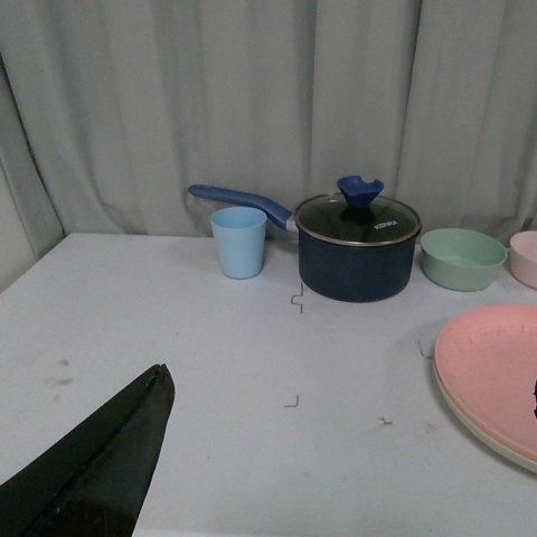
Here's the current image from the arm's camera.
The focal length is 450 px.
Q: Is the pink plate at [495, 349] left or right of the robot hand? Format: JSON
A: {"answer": "right"}
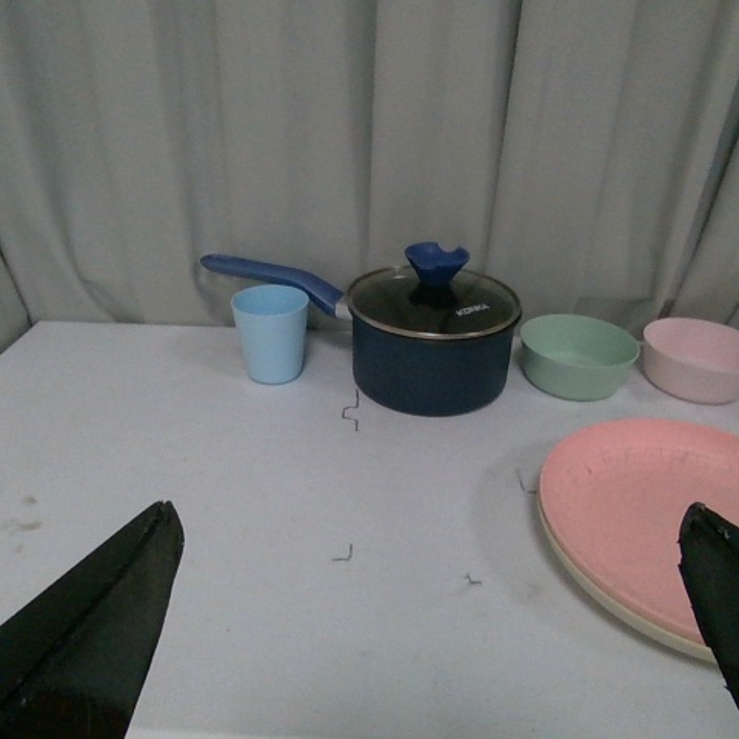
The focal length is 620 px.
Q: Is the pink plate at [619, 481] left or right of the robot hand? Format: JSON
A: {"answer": "right"}
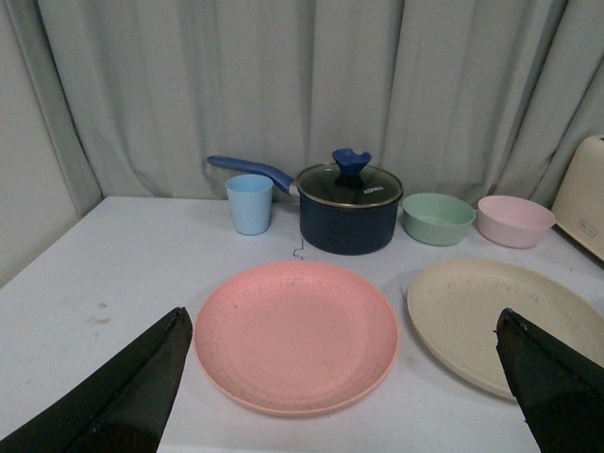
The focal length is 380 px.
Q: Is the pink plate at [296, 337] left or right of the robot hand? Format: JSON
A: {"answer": "left"}
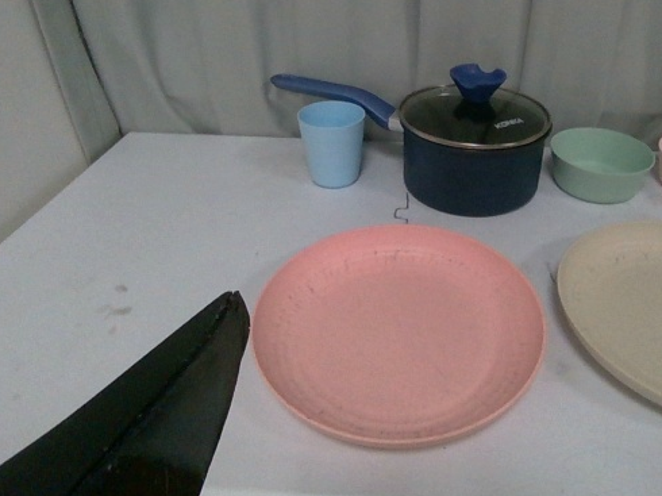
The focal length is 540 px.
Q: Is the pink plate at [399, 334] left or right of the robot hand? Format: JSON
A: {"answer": "left"}
